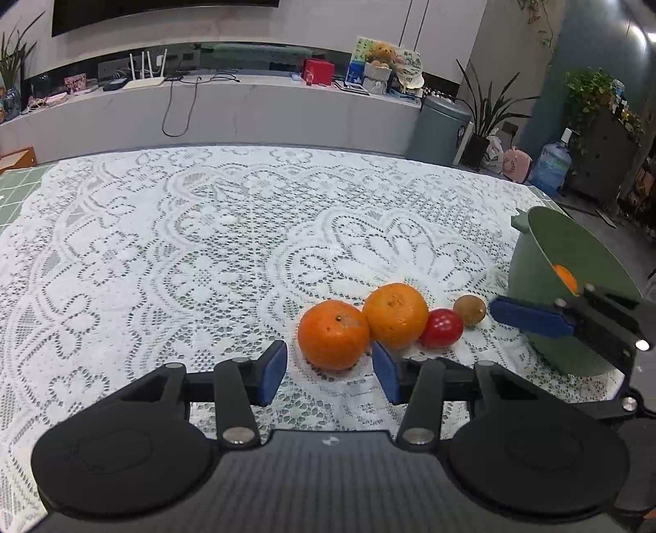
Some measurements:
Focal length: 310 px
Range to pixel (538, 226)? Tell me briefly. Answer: That's 0.279 m.
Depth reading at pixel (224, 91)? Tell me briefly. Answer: The depth is 1.139 m.
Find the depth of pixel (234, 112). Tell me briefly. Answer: 1.225 m, roughly.
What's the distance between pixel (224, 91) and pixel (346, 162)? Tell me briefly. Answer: ~1.093 m
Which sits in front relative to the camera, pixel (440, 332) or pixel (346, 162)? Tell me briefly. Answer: Pixel (440, 332) is nearer.
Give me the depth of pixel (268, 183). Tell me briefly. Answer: Its depth is about 0.340 m.
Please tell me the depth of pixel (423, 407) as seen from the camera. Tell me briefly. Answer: Depth: 0.071 m.
